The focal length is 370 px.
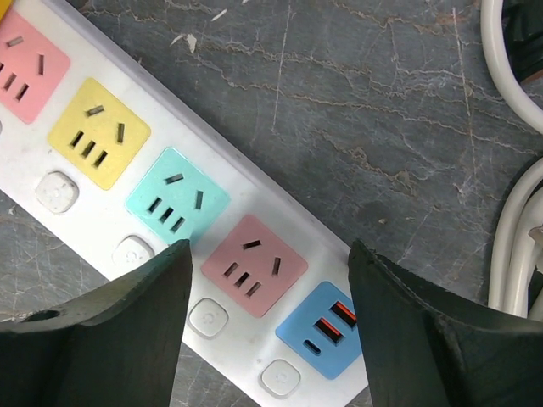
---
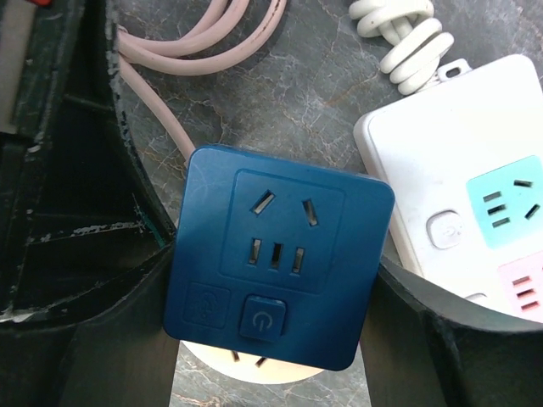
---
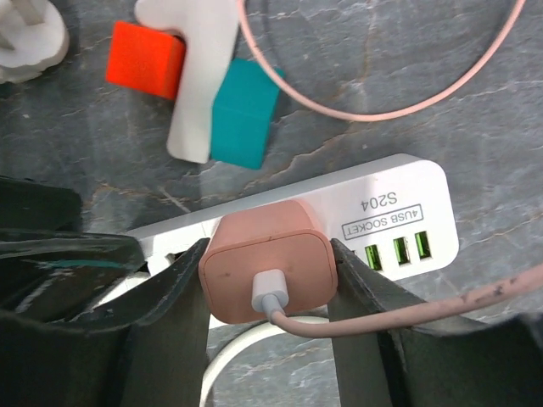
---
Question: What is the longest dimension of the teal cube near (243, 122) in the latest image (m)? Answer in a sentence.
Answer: The maximum extent of the teal cube near (243, 122) in the latest image is roughly 0.048 metres.

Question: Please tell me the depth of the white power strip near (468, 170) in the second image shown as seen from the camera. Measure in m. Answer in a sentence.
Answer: The estimated depth of the white power strip near (468, 170) in the second image shown from the camera is 0.161 metres.

